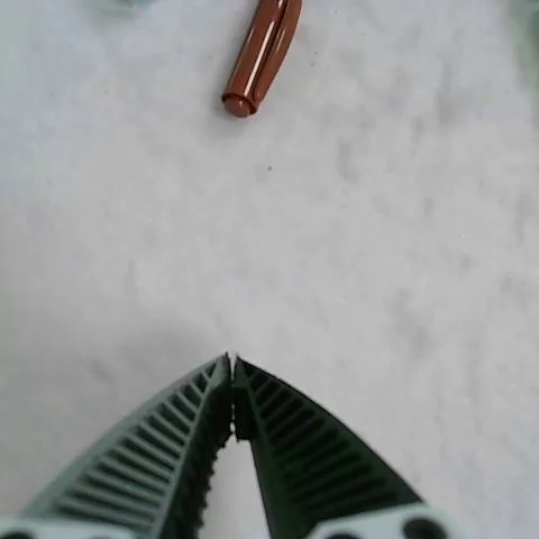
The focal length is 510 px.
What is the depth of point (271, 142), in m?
0.155
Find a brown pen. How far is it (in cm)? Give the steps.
Position in the image: (261, 57)
Edge pixels: (241, 47), (282, 63)
Apparent span = √((282 − 241)² + (63 − 47)²) = 44 px
Real span ≈ 1.3 cm
Depth = focal length × real span ÷ apparent span = 510 × 1.3 ÷ 44 = 15.1 cm
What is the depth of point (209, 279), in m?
0.147
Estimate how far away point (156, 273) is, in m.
0.148
